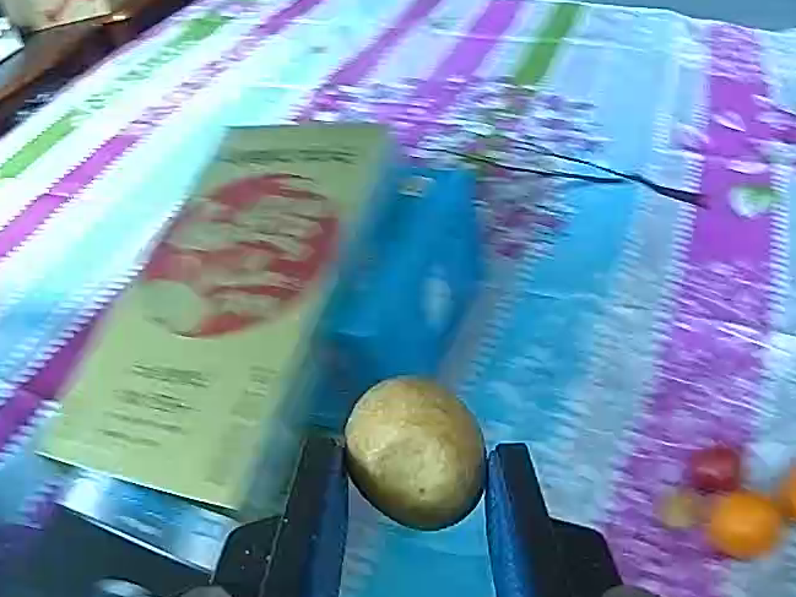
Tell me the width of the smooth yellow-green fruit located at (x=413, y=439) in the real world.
0.021 m.
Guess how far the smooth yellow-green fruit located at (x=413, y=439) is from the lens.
0.112 m.
